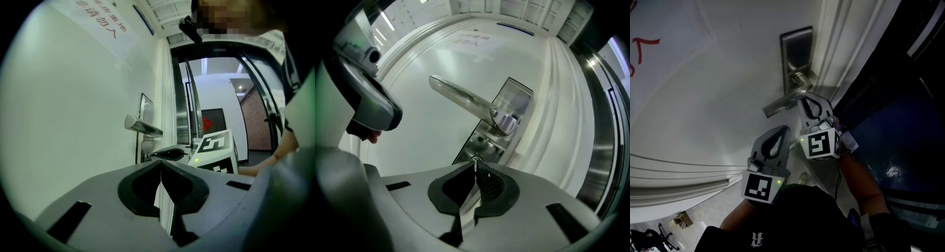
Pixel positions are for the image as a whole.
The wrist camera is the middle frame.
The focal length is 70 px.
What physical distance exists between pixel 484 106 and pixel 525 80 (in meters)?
0.173

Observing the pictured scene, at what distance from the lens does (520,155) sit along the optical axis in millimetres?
106

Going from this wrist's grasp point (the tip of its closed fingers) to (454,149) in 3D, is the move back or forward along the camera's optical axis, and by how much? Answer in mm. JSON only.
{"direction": "forward", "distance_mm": 32}

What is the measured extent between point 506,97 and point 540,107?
74 mm

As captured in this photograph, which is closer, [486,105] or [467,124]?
[486,105]

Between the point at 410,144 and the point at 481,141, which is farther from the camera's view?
the point at 410,144

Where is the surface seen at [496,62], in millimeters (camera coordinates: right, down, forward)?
(64, -181, 171)

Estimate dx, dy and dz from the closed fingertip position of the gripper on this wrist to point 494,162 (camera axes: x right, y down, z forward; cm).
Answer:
(4.1, 1.1, 1.0)

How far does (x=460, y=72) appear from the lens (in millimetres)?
173

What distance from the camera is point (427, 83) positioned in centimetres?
17.8

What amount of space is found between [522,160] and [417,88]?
307 mm

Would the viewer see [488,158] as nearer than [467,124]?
Yes

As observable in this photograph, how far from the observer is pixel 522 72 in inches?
6.21

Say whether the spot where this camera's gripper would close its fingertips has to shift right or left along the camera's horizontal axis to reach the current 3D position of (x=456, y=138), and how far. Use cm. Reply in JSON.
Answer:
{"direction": "left", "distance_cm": 2.8}

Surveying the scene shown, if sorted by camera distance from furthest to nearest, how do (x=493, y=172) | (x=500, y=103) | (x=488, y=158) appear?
(x=500, y=103)
(x=488, y=158)
(x=493, y=172)

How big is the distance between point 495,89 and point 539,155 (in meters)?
0.154

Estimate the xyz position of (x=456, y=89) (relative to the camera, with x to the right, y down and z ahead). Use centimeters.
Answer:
(-2.1, -4.3, 8.2)

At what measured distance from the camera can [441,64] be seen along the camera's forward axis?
7.43 inches

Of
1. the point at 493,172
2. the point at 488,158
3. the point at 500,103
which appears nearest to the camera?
the point at 493,172

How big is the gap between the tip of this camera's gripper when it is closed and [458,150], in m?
0.038

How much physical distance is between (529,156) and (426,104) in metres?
0.238

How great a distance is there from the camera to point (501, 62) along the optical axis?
170mm

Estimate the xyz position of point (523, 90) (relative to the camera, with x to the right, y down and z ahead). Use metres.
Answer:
(0.115, -0.081, 0.144)

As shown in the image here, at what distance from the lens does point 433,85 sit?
0.090 m

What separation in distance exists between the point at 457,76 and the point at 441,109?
97 mm

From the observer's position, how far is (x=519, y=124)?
13.1cm

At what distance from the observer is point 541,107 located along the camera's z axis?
116 mm
